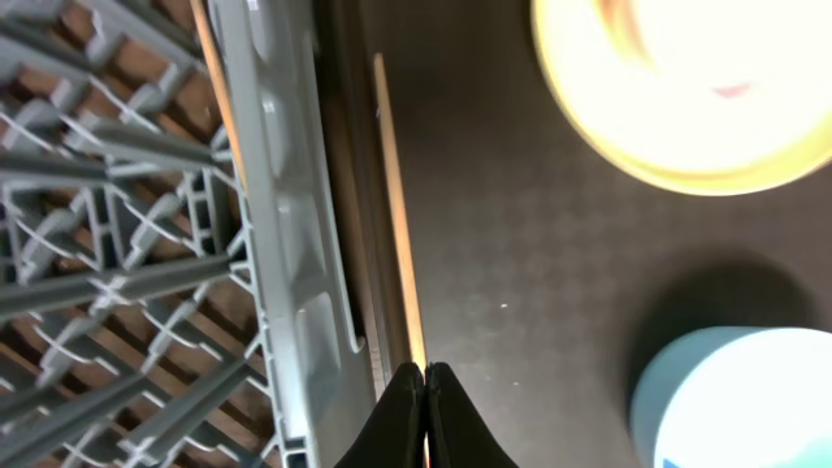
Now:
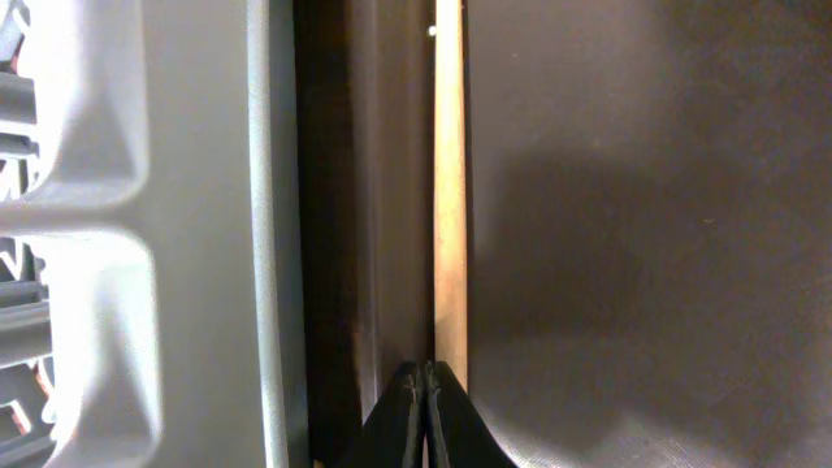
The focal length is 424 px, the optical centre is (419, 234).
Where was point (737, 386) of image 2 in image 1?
[509, 240]
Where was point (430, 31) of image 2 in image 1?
[375, 112]
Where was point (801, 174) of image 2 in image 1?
[515, 163]
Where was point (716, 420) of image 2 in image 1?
[504, 255]
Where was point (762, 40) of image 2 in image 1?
[497, 118]
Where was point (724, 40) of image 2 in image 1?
[486, 118]
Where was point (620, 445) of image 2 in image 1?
[475, 274]
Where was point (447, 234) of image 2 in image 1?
[394, 200]
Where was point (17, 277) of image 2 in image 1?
[98, 270]
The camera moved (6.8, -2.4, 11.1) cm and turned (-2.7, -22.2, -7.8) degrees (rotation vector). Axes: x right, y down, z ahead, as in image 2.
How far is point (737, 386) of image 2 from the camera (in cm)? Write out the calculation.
Match in image 1: (509, 240)
Lens distortion: small
Without the rotation = (509, 240) rotated by (2.7, 22.2, 7.8) degrees = (706, 246)
Disparity in y = 246 − 386 = -140 px
Pixels from centre = 246 − 234 = 12 px
Depth = (focal length × move down − pixels from centre × move ahead) ÷ disparity = (424 × (-2.4) − 12 × 11.1) ÷ (-140) = (-1017.6 − 133.2) ÷ (-140) = -1150.8 ÷ (-140) = 8.2 cm
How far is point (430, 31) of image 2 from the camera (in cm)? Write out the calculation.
Match in image 1: (375, 112)
Lens distortion: small
Without the rotation = (375, 112) rotated by (2.7, 22.2, 7.8) degrees = (563, 90)
Disparity in x = 563 − 430 = 133 px
Pixels from centre = 563 − 419 = 144 px
Depth = (focal length × move right − pixels from centre × move ahead) ÷ disparity = (424 × 6.8 − 144 × 11.1) ÷ 133 = (2883.2 − 1598.4) ÷ 133 = 1284.8 ÷ 133 = 9.7 cm
